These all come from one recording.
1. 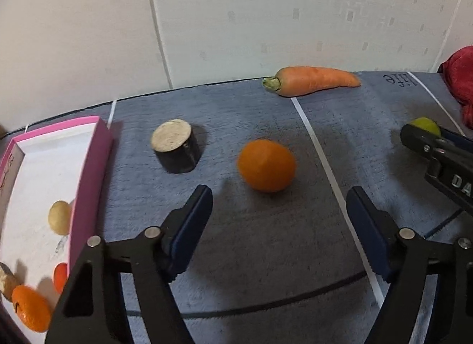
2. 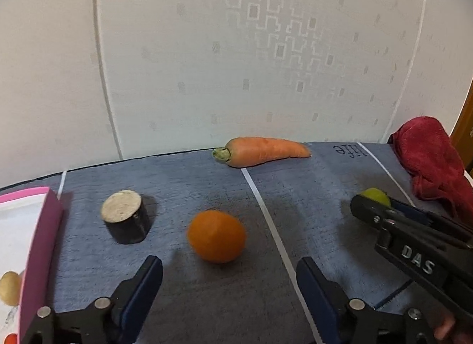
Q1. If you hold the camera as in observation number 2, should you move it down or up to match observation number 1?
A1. down

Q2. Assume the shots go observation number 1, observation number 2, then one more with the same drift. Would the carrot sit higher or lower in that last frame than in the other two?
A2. lower

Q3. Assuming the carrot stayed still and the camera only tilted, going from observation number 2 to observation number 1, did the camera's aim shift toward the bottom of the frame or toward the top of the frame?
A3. toward the bottom of the frame

